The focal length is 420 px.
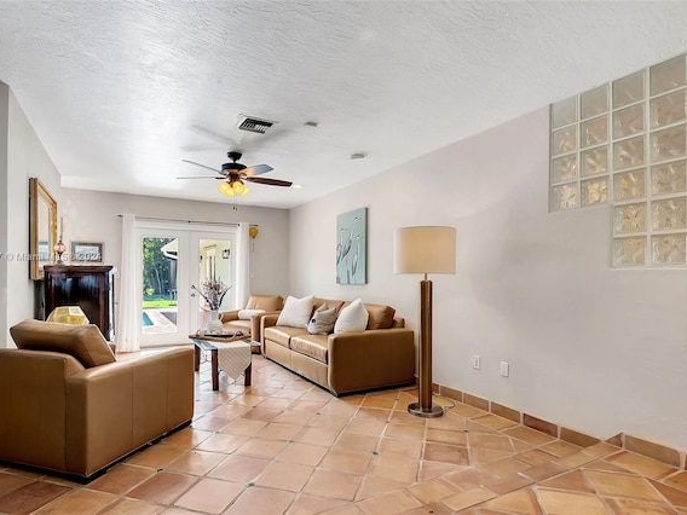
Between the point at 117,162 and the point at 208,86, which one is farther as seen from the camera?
the point at 117,162

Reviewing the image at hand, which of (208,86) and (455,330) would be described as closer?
(208,86)

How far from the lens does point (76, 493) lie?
7.09 ft

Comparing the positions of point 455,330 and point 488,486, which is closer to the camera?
point 488,486

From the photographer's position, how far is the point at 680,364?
7.82 ft

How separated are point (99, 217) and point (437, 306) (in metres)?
5.12

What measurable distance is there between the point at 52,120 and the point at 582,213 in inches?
161

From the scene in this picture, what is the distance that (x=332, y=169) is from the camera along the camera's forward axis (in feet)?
16.1

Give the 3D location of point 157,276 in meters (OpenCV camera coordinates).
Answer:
(-2.98, 0.30, 6.60)

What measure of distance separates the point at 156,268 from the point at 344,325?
3787 millimetres

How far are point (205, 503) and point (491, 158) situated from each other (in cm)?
321

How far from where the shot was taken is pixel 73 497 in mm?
2123

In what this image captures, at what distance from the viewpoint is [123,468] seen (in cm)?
246

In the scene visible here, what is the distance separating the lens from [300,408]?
3.66m

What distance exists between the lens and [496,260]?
3508mm

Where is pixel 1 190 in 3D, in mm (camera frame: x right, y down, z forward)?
(-2258, -443, 2699)

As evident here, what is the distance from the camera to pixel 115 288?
20.4 ft

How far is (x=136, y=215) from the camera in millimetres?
6352

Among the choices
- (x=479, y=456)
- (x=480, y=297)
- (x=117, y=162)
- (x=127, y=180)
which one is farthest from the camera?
(x=127, y=180)

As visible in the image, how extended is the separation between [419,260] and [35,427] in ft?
9.09

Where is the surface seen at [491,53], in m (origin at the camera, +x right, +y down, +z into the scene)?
(0.83, -1.14, 2.34)

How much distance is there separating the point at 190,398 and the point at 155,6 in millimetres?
2604

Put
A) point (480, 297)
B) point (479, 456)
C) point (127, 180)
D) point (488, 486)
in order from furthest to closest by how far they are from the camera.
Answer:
point (127, 180)
point (480, 297)
point (479, 456)
point (488, 486)
